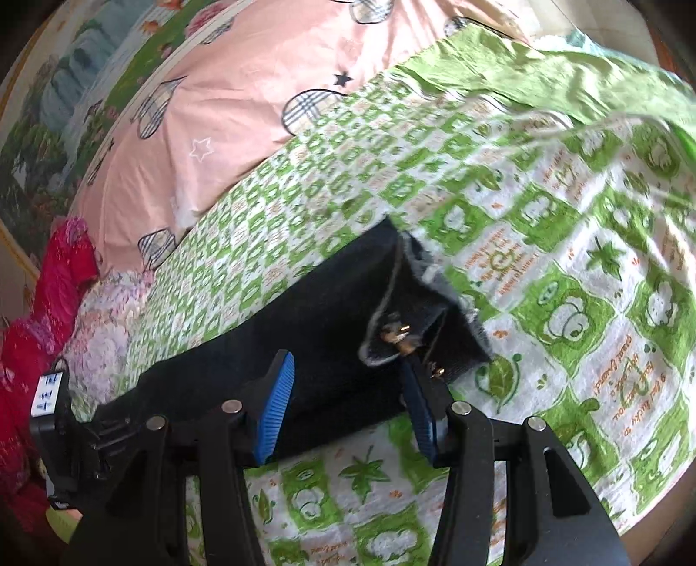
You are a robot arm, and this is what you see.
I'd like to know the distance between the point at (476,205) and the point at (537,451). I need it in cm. approx. 15.2 cm
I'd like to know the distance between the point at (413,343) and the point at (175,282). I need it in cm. approx. 58.3 cm
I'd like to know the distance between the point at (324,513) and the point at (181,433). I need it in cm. approx. 9.6 cm
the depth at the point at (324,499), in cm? approx. 11.2 cm
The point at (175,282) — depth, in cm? approx. 52.0 cm
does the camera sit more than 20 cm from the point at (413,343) no
